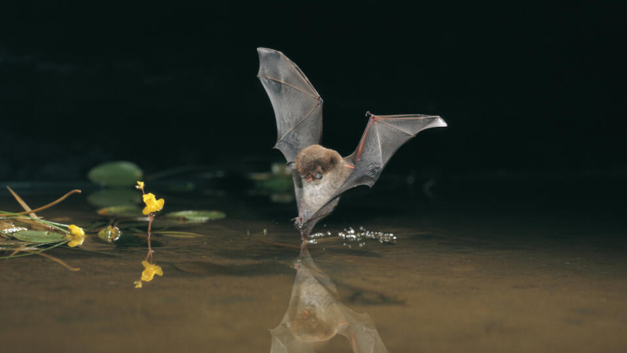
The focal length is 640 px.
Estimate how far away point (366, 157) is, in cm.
40.8
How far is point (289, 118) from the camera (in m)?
0.45
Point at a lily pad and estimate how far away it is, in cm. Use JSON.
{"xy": [196, 215], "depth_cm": 50.3}
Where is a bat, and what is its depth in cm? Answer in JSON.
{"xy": [307, 135], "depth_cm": 44.7}
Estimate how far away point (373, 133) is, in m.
0.41
